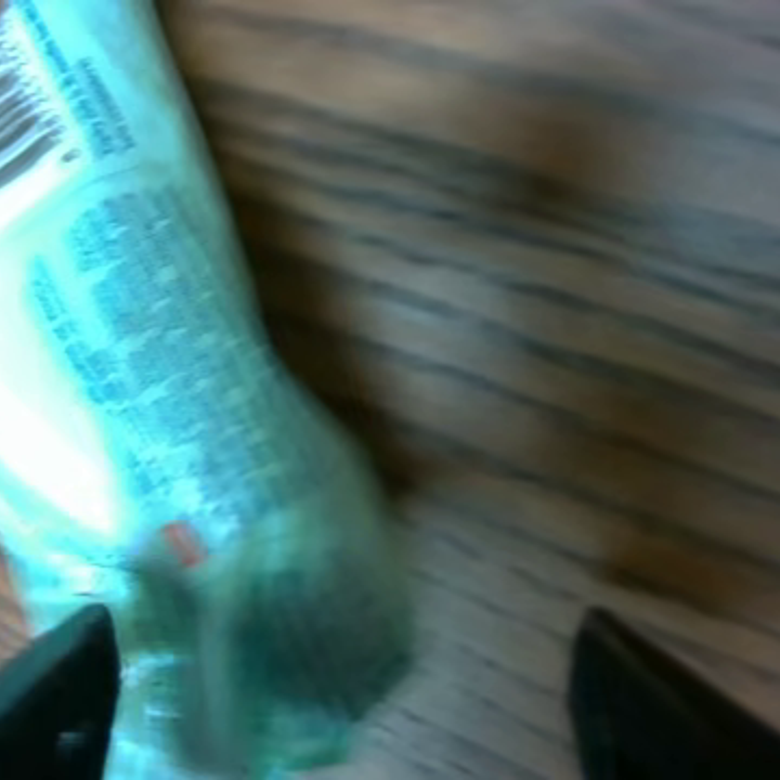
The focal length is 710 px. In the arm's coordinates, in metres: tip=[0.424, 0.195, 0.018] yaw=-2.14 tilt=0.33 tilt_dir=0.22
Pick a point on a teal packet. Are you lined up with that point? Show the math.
Teal packet: pixel (7, 300)
Going straight down, the gripper lands at: (341, 638)
Gap right in the image ≈ -0.039 m
Gap up in the image ≈ 0.046 m
Image right, in the arm's axes = (cos(yaw), sin(yaw)) = (cos(-2.14), sin(-2.14)) = (-0.539, -0.842)
Image up, in the arm's axes = (-sin(yaw), cos(yaw)) = (0.842, -0.539)
Move = gap right × image right + gap up × image up = -0.039 × (-0.539, -0.842) + 0.046 × (0.842, -0.539) = (0.060, 0.008) m
Goal = tip + move = (0.424, 0.195) + (0.060, 0.008) = (0.484, 0.203) m
Distance to move = √(0.060² + 0.008²) = 0.061 m
Lined up (within 0.02 m)? 0.061 ≥ 0.02, so no
